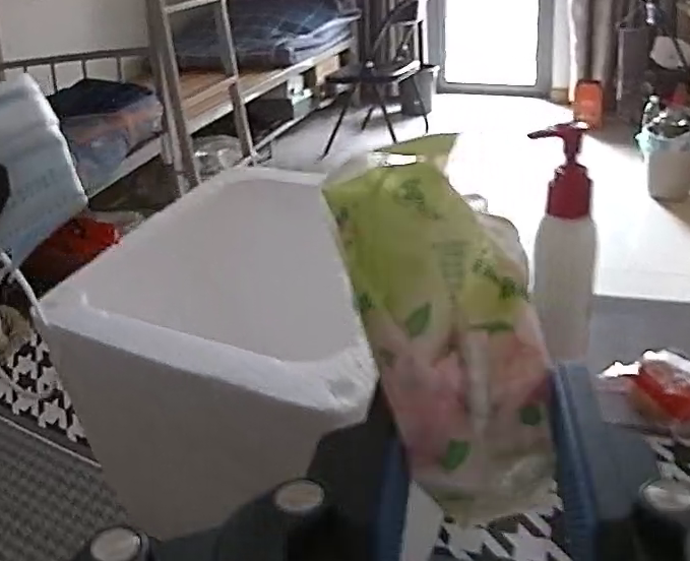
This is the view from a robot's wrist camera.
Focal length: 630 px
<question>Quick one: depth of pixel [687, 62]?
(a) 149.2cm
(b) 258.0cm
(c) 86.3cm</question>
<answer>b</answer>
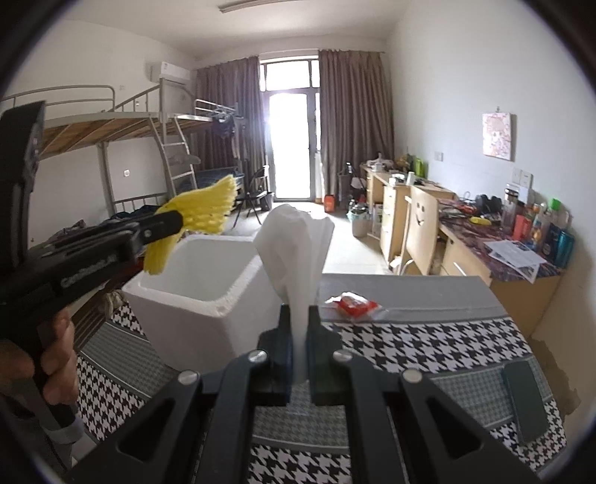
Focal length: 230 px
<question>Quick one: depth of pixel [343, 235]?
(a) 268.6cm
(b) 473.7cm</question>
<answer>a</answer>
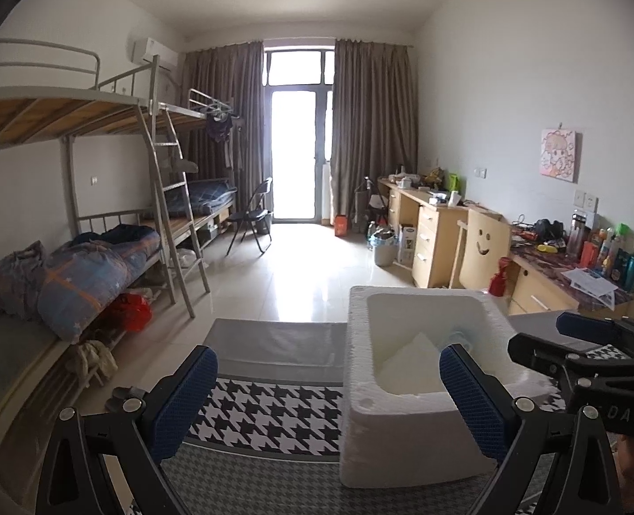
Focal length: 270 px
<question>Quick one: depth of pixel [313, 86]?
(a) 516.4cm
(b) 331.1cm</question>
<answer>b</answer>
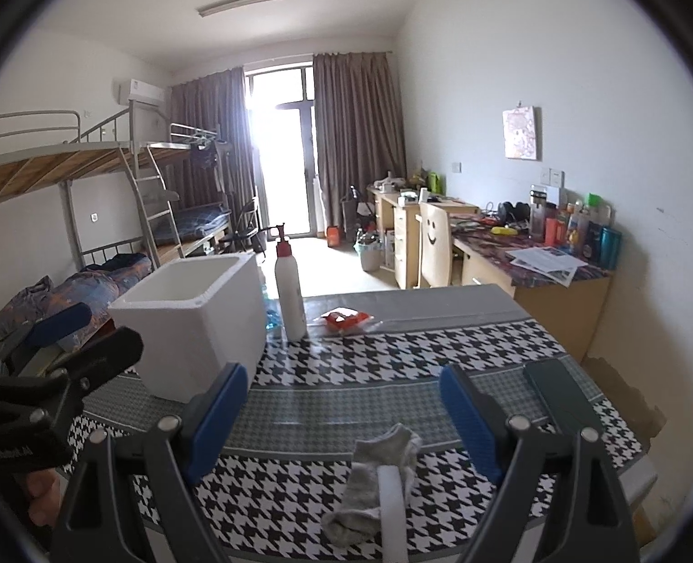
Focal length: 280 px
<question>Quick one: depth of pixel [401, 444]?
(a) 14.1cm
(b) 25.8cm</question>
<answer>b</answer>
